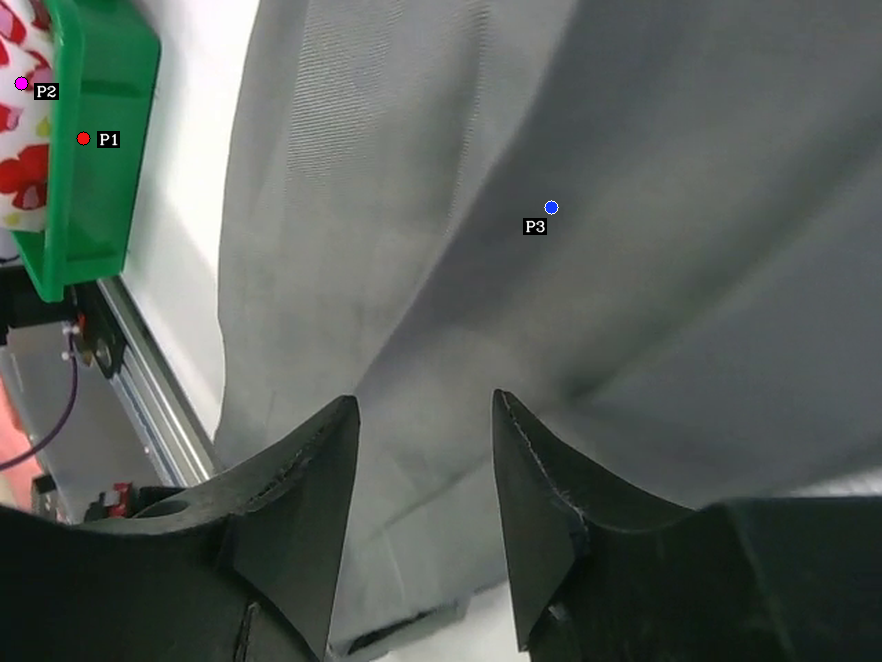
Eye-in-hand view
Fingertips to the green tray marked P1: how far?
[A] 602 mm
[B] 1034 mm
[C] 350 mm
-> C
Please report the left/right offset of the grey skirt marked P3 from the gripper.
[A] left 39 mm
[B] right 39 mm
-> B
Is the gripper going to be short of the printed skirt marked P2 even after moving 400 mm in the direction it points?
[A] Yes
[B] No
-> B
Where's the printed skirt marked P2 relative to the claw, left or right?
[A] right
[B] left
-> B
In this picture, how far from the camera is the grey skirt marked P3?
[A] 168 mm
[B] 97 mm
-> A
